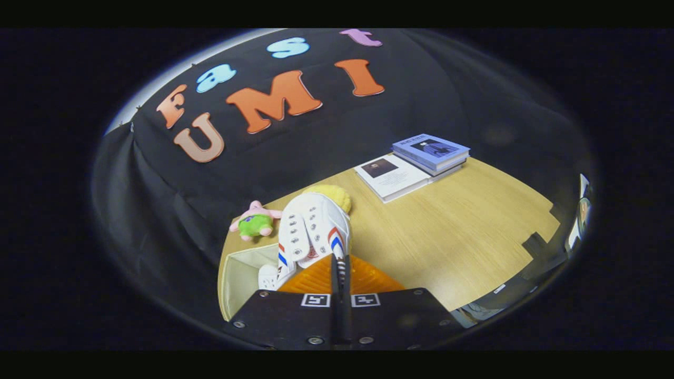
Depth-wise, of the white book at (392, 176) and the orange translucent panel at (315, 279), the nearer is the orange translucent panel.
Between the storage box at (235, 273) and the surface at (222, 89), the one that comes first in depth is the storage box at (235, 273).
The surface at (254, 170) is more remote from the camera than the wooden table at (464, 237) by 512mm.
